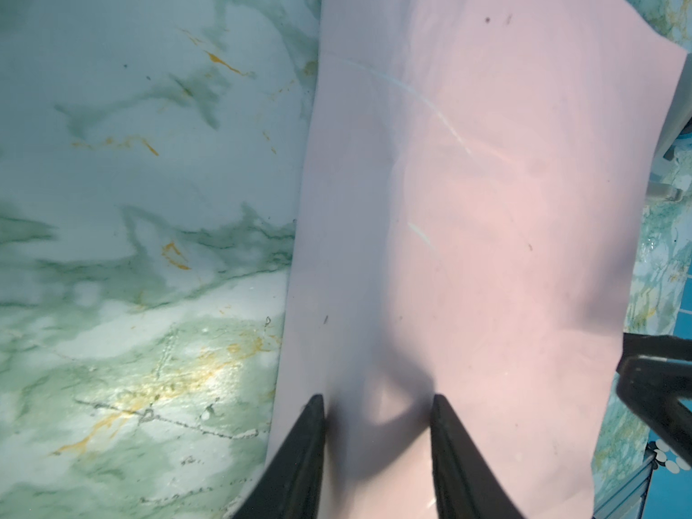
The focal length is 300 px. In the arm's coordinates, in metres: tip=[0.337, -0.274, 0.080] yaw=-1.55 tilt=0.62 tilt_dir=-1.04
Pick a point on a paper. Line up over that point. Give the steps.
Paper: pixel (495, 96)
Going straight down, the gripper lands at: (374, 412)
Offset right in the picture ~ 0.033 m
Offset up in the picture ~ 0.087 m
Picture right, in the arm's axes = (cos(yaw), sin(yaw)) = (cos(-1.55), sin(-1.55)) = (0.021, -1.000)
Picture up, in the arm's axes = (-sin(yaw), cos(yaw)) = (1.000, 0.021)
Move = offset right * picture right + offset up * picture up = 0.033 * (0.021, -1.000) + 0.087 * (1.000, 0.021) = (0.088, -0.031) m
Target = tip + move = (0.337, -0.274) + (0.088, -0.031) = (0.425, -0.305) m
Length of the move = sqrt(0.088**2 + (-0.031)**2) = 0.093 m
Lined up already (within 0.02 m)? 0.093 >= 0.02, so no
